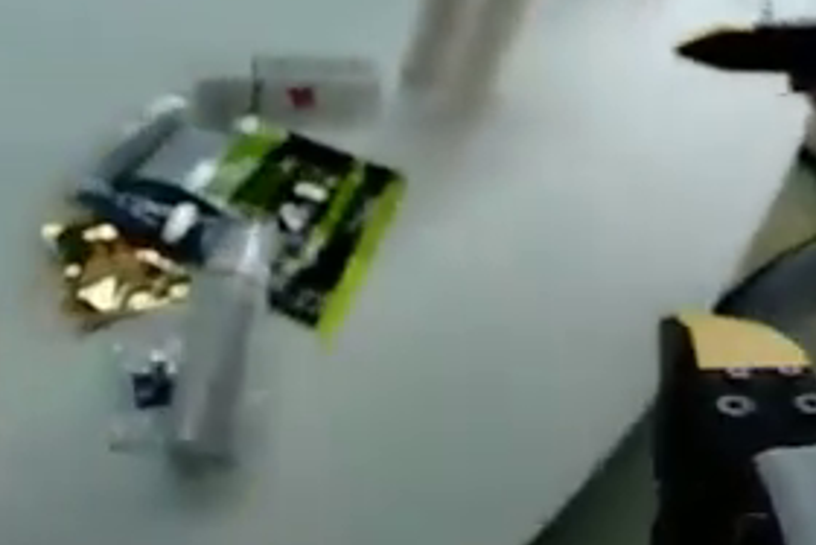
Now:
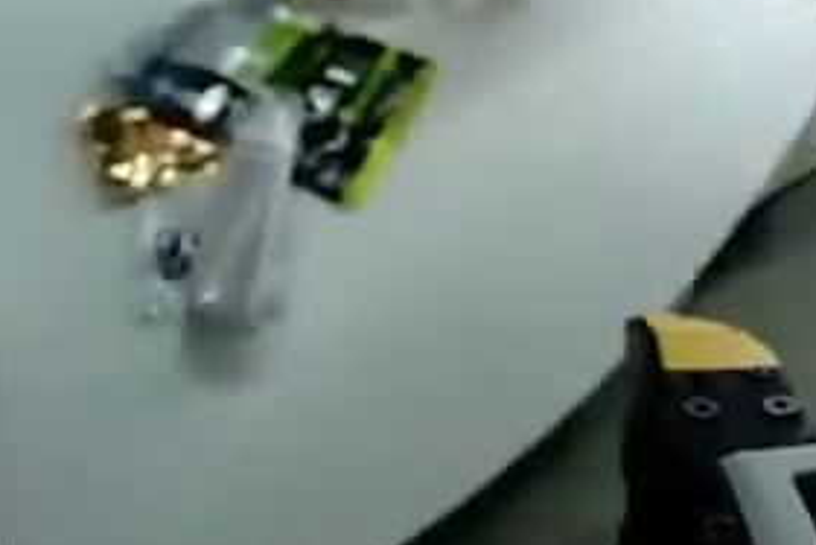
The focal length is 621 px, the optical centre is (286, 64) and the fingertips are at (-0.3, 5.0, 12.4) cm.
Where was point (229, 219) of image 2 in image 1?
[207, 352]
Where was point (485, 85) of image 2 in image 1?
[453, 195]
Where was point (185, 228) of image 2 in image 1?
[157, 355]
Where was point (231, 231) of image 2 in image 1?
[209, 365]
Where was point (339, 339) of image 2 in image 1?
[317, 463]
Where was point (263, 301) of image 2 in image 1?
[242, 429]
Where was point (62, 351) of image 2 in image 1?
[34, 478]
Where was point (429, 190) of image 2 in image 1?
[403, 307]
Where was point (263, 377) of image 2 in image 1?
[241, 505]
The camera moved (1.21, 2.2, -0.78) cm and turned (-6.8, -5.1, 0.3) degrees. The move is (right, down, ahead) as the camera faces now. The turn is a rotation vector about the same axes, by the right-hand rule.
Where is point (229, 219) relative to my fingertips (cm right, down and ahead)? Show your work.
In image 1: (207, 352)
Lens distortion: too large to triangulate
Estimated depth ≈ 23.3 cm
Right of the camera ≈ -2.2 cm
Down from the camera ≈ 6.0 cm
Offset = (right, down, depth) − fingertips = (-2.2, 6.0, 23.3) − (-0.3, 5.0, 12.4) = (-1.9, 1.0, 10.9) cm
Would closing now pinch that exact spot? no
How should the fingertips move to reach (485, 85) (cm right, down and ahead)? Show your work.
In image 1: (453, 195)
Lens distortion: too large to triangulate
Estimated depth ≈ 35.4 cm
Right of the camera ≈ 11.8 cm
Down from the camera ≈ 1.3 cm
Offset = (right, down, depth) − fingertips = (11.8, 1.3, 35.4) − (-0.3, 5.0, 12.4) = (12.1, -3.7, 23.0) cm
Would closing now pinch that exact spot? no
